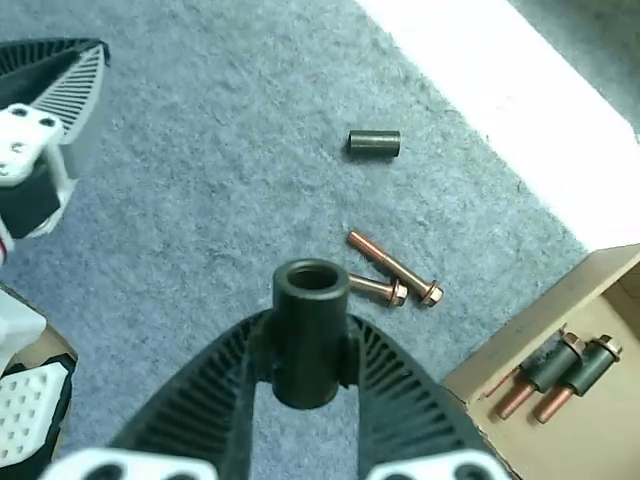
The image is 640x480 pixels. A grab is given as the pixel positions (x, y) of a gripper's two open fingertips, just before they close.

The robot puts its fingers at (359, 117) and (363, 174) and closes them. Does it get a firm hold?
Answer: Yes

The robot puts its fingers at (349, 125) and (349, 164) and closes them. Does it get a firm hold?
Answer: Yes

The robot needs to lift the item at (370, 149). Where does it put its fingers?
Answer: [[372, 172], [373, 119]]

